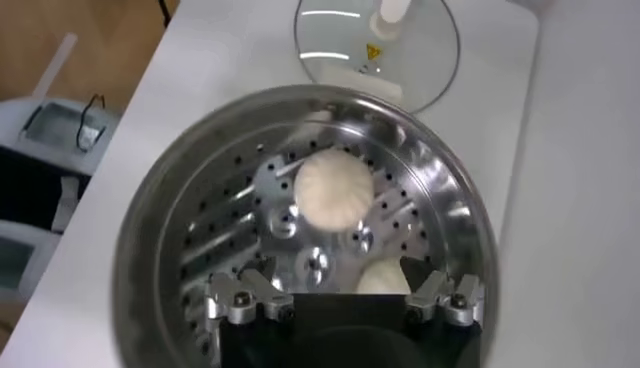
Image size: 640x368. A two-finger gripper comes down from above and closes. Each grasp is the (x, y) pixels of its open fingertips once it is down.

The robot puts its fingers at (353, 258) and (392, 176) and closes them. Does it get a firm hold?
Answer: No

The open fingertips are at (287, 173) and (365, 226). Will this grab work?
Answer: Yes

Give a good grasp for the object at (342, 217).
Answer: [[298, 158], [365, 225]]

